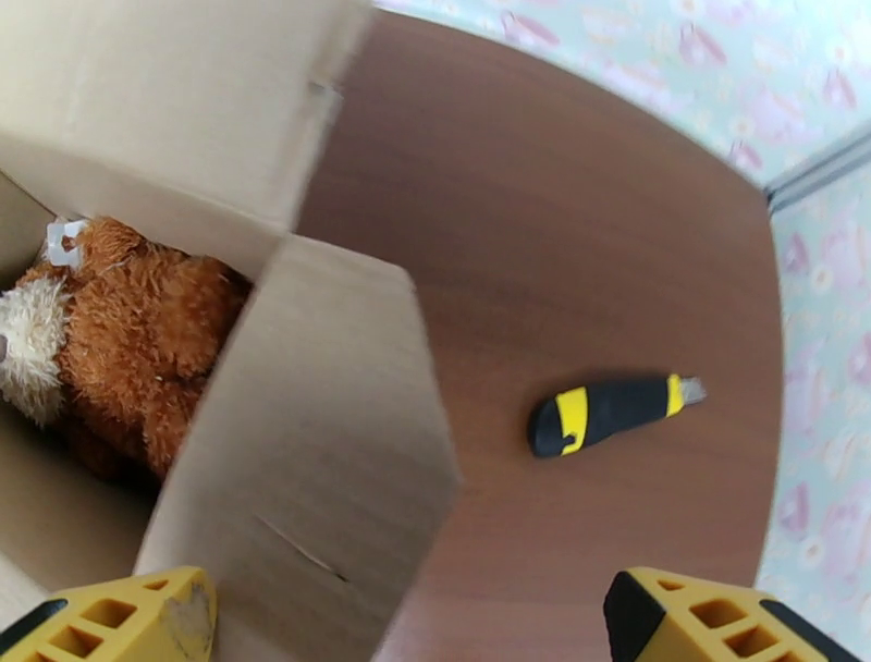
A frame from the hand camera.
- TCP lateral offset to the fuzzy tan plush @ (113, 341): 13.7 cm left
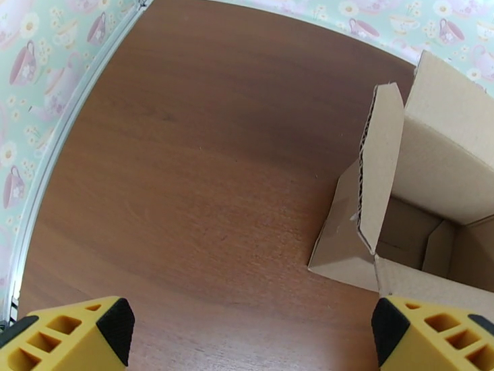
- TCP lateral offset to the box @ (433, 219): 27.0 cm right
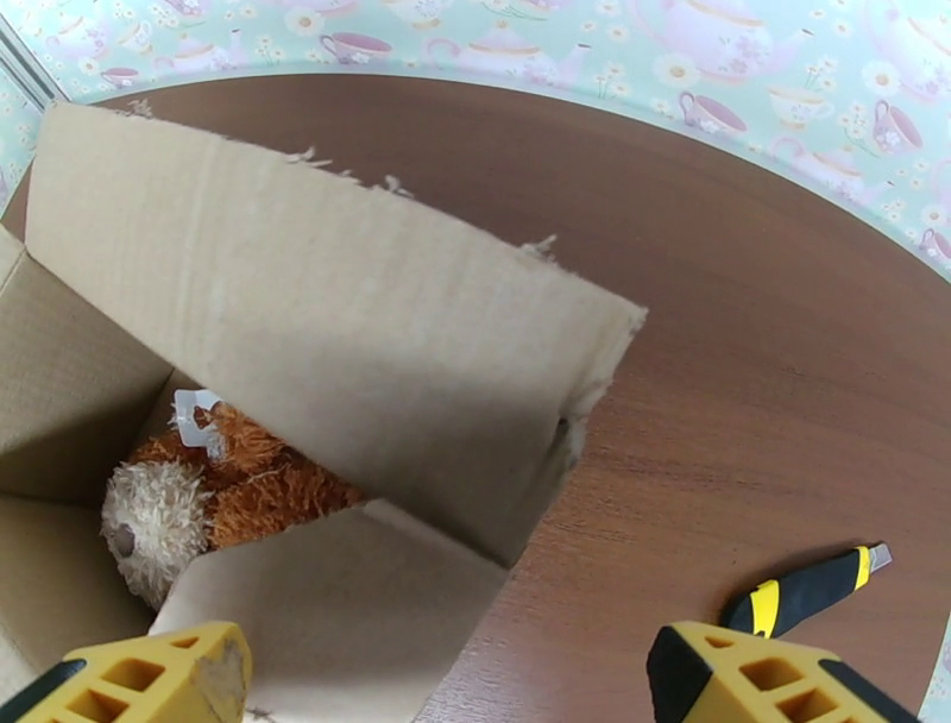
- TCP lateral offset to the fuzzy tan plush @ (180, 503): 12.2 cm left
